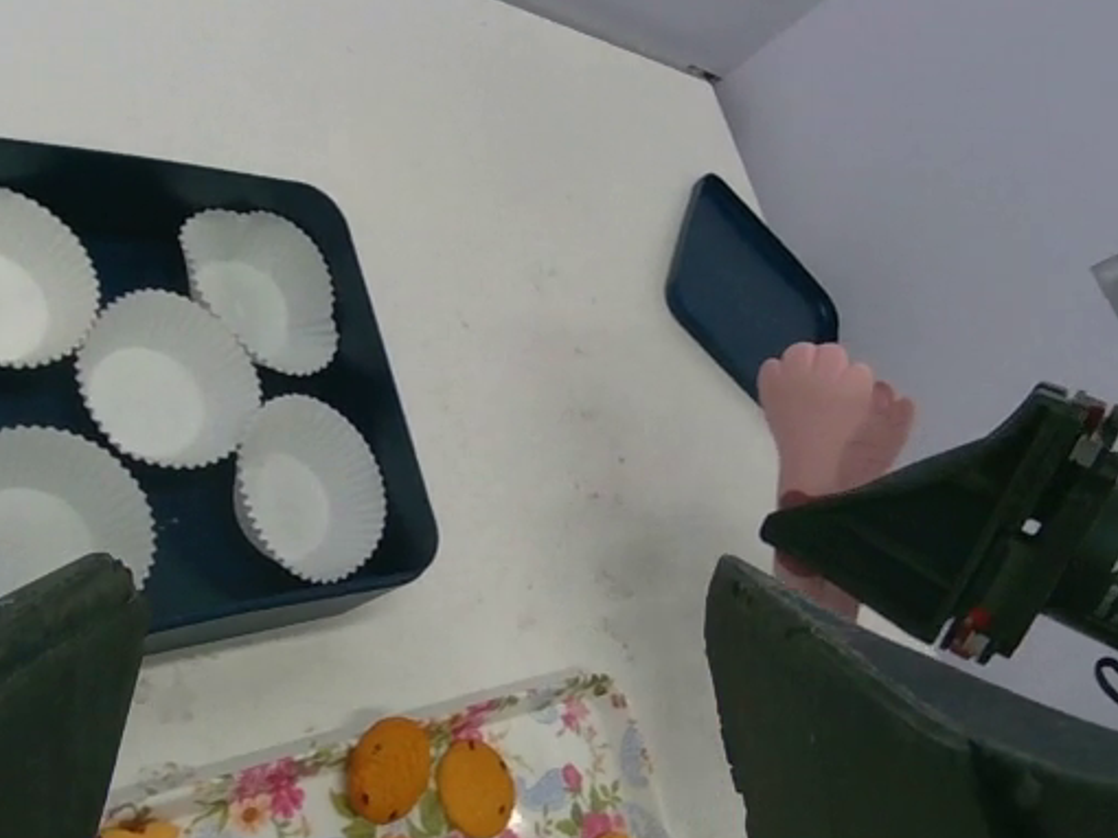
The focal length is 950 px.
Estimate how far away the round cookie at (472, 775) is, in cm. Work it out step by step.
Real size ≈ 4.2 cm
Endpoints: (461, 742), (492, 836)
Apparent size = √((492 − 461)² + (836 − 742)²) = 99 px
Distance = focal length × real size ÷ apparent size = 950 × 4.2 ÷ 99 = 40.3 cm
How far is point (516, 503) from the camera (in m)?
0.518
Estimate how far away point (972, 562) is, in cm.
33.9
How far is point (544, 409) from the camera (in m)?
0.563
